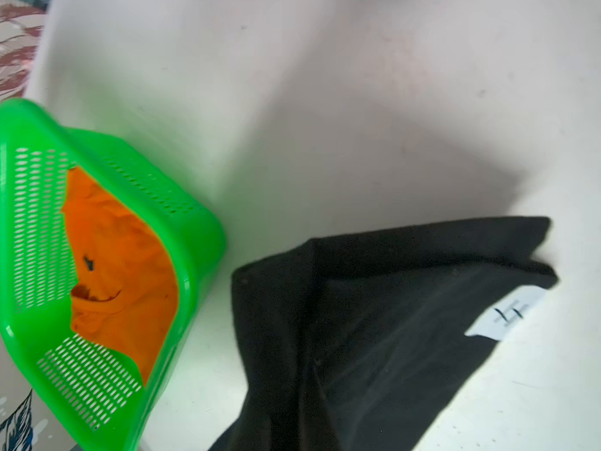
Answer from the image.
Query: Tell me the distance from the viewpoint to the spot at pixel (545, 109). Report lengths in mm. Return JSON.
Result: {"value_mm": 183}
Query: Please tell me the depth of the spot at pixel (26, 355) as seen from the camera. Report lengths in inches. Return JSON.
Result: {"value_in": 14.6}
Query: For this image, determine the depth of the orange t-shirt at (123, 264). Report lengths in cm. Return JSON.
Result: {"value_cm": 32.4}
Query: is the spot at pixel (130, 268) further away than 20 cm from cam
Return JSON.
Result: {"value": true}
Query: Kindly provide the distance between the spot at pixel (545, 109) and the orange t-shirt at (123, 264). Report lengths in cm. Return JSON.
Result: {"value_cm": 39.5}
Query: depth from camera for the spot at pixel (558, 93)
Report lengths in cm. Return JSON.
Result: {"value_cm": 18.0}
